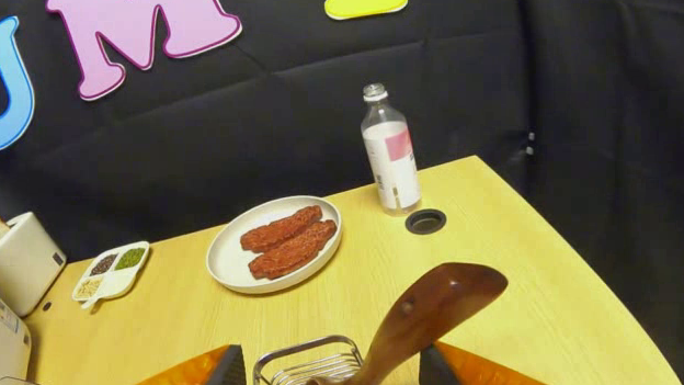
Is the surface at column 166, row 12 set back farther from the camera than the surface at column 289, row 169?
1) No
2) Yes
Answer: 1) No
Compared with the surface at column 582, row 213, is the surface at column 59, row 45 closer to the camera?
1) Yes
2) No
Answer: 1) Yes
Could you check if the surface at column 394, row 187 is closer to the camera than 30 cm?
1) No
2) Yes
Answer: 1) No
